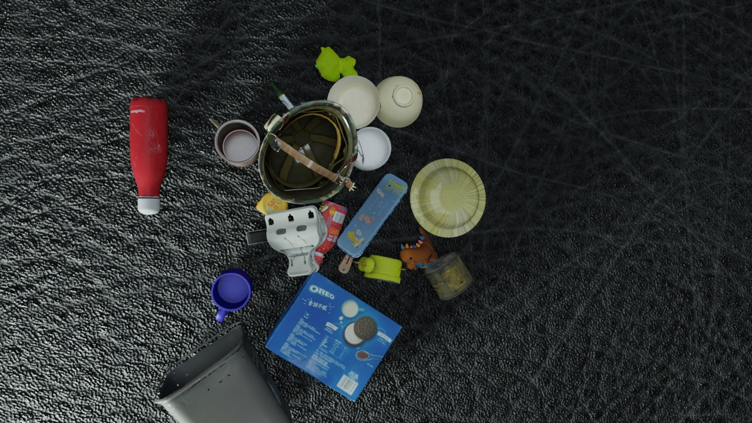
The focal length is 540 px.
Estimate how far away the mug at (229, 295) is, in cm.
114.1
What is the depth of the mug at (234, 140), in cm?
113.1
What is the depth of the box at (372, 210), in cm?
119.7
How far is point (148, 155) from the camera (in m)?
1.082
